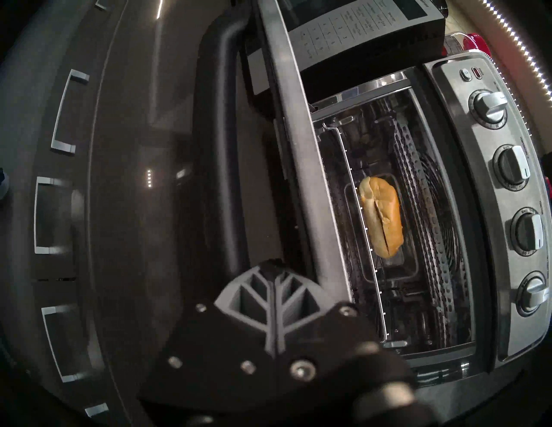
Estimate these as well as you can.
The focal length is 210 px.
The segment joining the spot at pixel (147, 295) and the black handle at (220, 134) has a length of 111 mm.
The spot at pixel (454, 80) sits 192 mm from the camera.
Along the depth axis, the spot at pixel (261, 162) lies beyond the black handle at (220, 134) by 193 mm.
As the crow flies, the spot at pixel (97, 75) to the spot at pixel (378, 226) is 313 mm.
